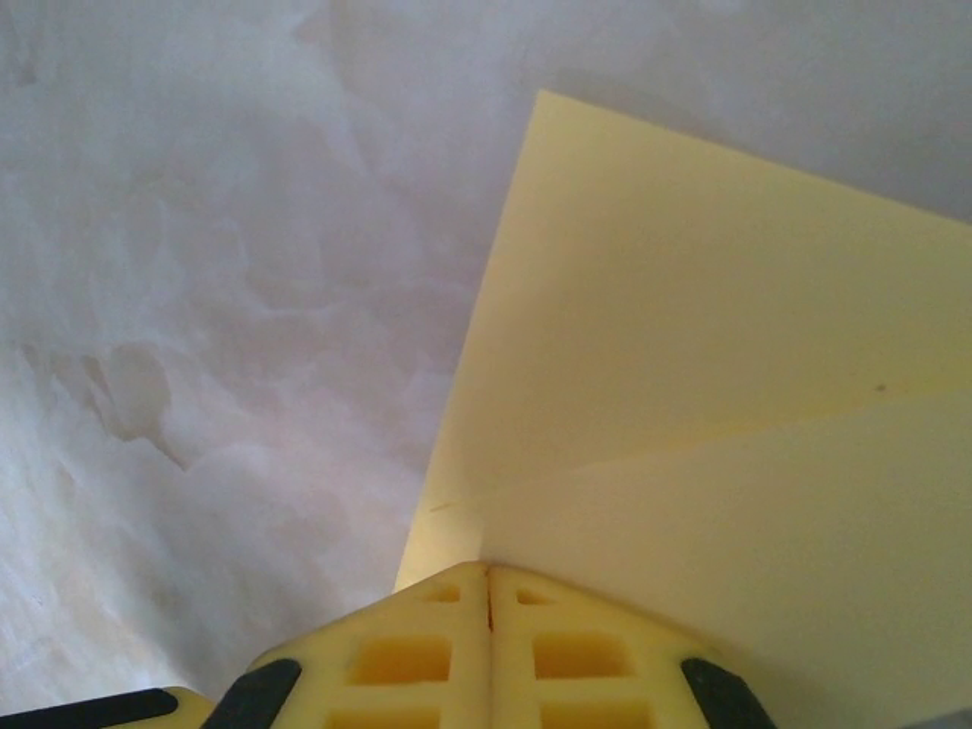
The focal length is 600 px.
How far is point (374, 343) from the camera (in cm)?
9.6
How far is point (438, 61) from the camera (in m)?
0.078
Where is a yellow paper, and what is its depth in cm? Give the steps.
Position in the image: (706, 424)
Edge pixels: (685, 623), (823, 181)
Span in pixels = sqrt((823 - 685)^2 + (623 - 181)^2) = 463 px
True span ≈ 5.5 cm
Distance from the camera = focal length * true span / span in pixels = 600 * 5.5 / 463 = 7.1 cm
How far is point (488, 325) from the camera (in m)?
0.083
